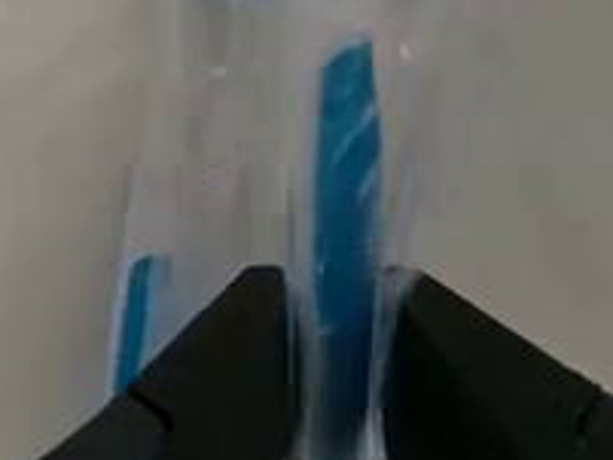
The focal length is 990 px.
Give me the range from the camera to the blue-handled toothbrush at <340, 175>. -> 9.2 centimetres
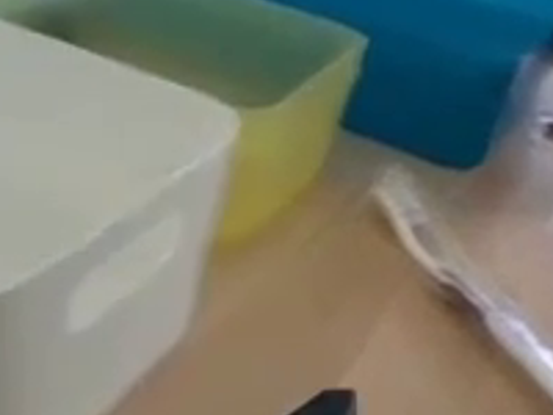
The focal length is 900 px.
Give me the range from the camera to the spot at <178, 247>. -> 28.4 centimetres
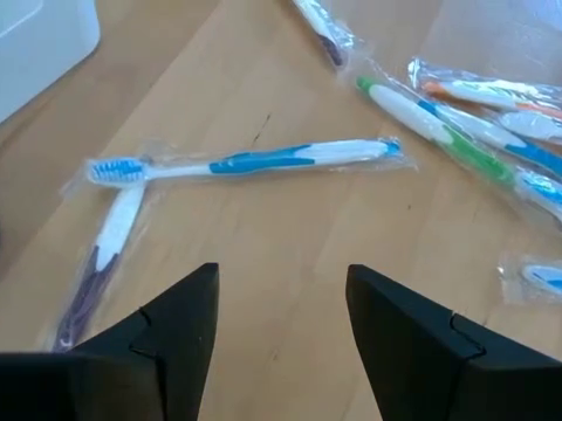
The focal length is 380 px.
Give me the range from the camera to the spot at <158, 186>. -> 20.7 centimetres
